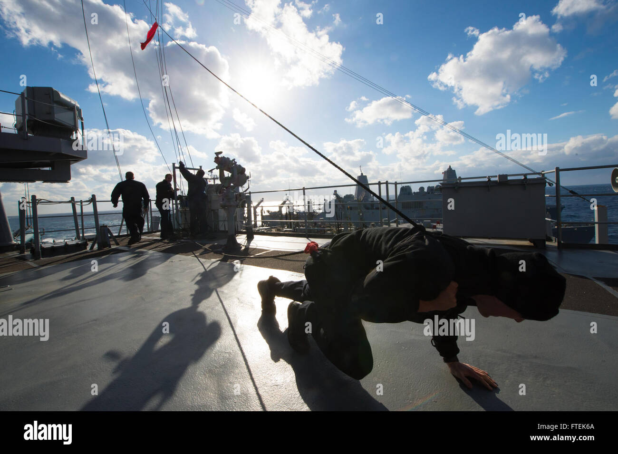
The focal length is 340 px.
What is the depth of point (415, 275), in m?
1.015
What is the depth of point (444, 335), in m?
1.382
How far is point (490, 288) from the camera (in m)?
1.078
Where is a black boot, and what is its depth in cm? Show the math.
Position in the image: (296, 329)
Edge pixels: (292, 301), (301, 352)
Size in the image = sqrt((301 - 292)^2 + (352 - 301)^2) = 52 px
Physical size: about 24.2 cm
Depth = focal length * physical size / size in the image = 340 * 24.2 / 52 = 158.2 cm
